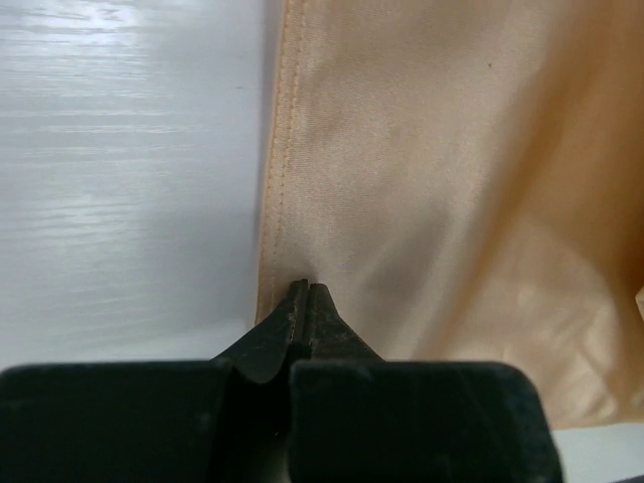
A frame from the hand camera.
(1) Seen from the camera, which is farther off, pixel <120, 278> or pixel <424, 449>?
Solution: Pixel <120, 278>
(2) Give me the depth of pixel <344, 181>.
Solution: 13.7 cm
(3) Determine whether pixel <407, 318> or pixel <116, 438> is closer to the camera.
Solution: Pixel <116, 438>
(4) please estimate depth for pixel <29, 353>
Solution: 13.8 cm
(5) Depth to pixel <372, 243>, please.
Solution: 15.1 cm
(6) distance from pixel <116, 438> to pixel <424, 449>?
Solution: 2.4 cm
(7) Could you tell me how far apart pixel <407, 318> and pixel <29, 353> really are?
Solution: 14.4 cm
